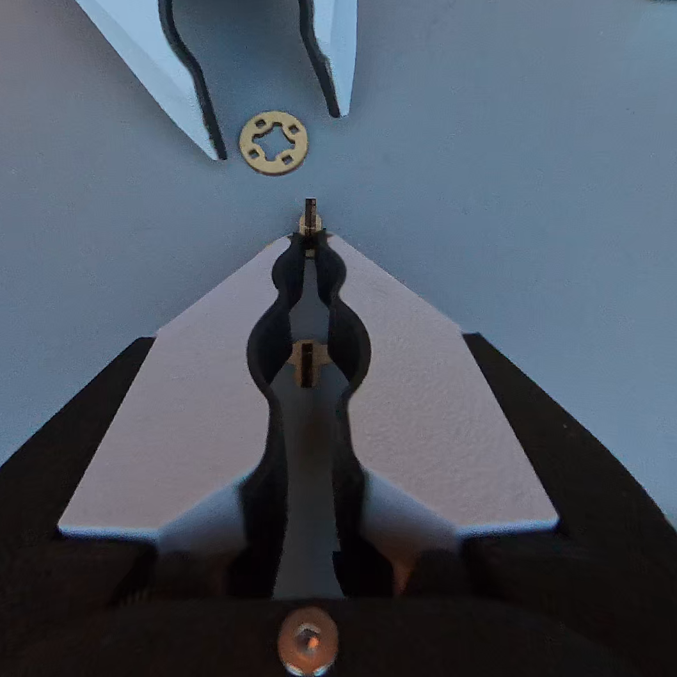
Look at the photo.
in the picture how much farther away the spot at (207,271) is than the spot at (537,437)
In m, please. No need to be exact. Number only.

0.08

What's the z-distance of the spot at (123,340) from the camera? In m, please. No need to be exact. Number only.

0.15

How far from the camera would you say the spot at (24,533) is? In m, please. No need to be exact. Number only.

0.06

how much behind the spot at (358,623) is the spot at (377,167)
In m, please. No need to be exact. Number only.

0.11

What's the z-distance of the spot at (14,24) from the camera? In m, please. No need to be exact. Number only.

0.16

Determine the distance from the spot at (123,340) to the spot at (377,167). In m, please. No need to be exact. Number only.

0.10

